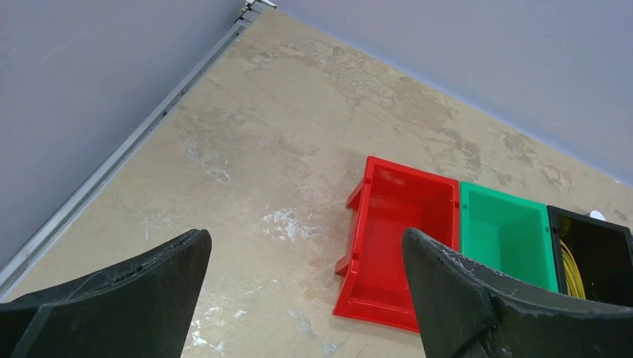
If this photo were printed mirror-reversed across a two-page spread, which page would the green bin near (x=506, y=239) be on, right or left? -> Left
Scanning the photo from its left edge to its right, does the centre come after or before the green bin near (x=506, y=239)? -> Before
